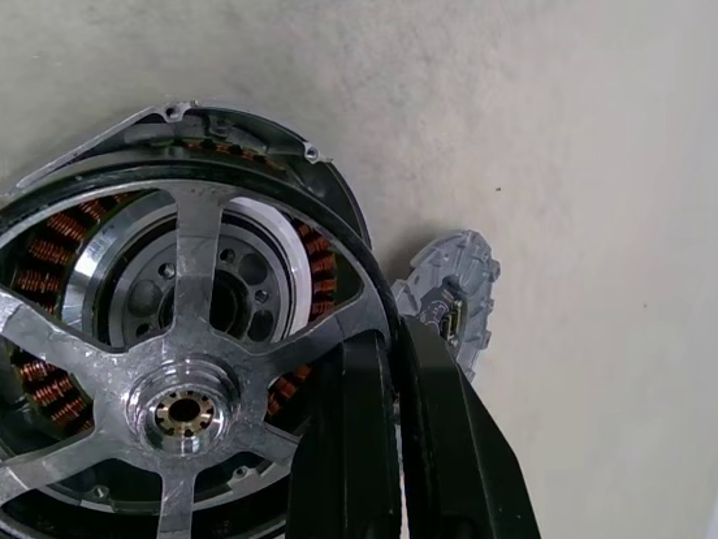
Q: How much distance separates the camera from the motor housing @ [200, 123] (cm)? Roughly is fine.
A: About 11cm
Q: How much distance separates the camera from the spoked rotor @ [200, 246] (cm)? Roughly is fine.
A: About 8cm
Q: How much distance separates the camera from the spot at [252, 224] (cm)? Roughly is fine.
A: About 9cm
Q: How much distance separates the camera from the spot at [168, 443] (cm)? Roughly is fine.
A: About 8cm
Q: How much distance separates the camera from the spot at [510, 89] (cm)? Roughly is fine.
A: About 20cm
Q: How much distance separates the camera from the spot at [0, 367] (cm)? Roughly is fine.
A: About 8cm
